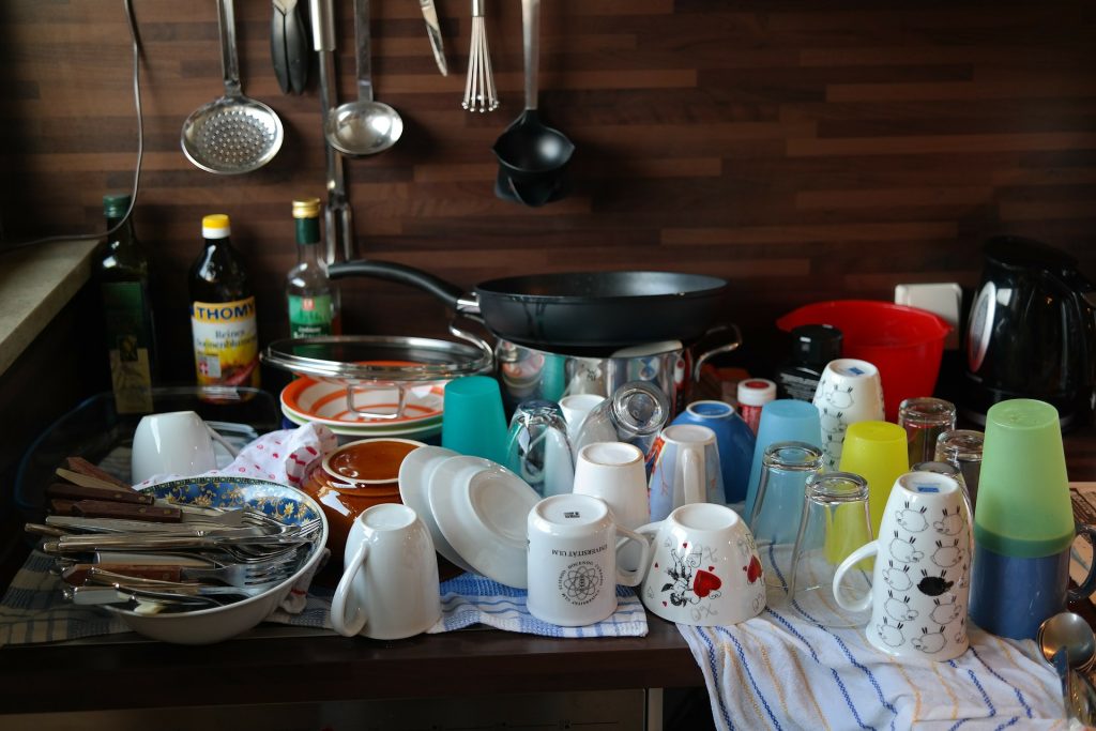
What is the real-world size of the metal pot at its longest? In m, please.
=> approximately 0.27 metres
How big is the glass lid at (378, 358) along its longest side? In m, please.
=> approximately 0.27 metres
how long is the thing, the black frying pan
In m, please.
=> approximately 0.43 metres
